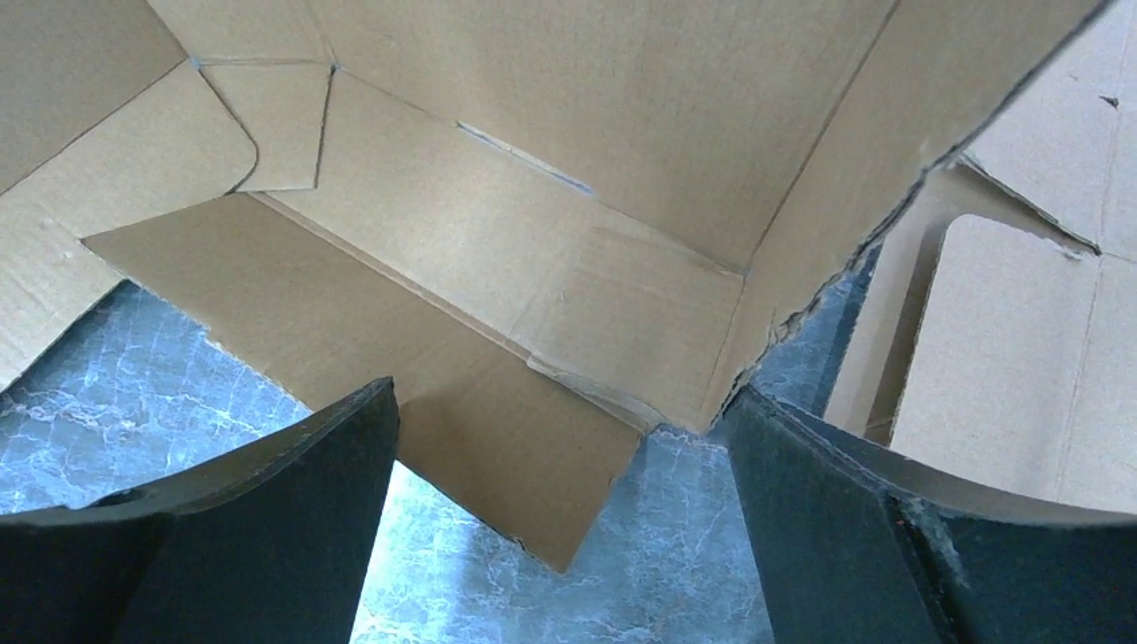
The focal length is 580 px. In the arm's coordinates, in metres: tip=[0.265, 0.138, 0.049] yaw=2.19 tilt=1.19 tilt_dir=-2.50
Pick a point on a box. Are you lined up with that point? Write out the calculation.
Box: at (515, 201)
Spot straight below the gripper: (565, 403)
Offset right in the image ≈ -0.016 m
Offset up in the image ≈ 0.068 m
Image right, in the arm's axes = (cos(yaw), sin(yaw)) = (cos(2.19), sin(2.19)) = (-0.580, 0.814)
Image up, in the arm's axes = (-sin(yaw), cos(yaw)) = (-0.814, -0.580)
Move = offset right · image right + offset up · image up = -0.016 · (-0.580, 0.814) + 0.068 · (-0.814, -0.580) = (-0.046, -0.052) m
Target = tip + move = (0.265, 0.138) + (-0.046, -0.052) = (0.219, 0.086) m
Length of the move = √((-0.046)² + (-0.052)²) = 0.069 m
Lined up (within 0.02 m)? 0.069 ≥ 0.02, so no
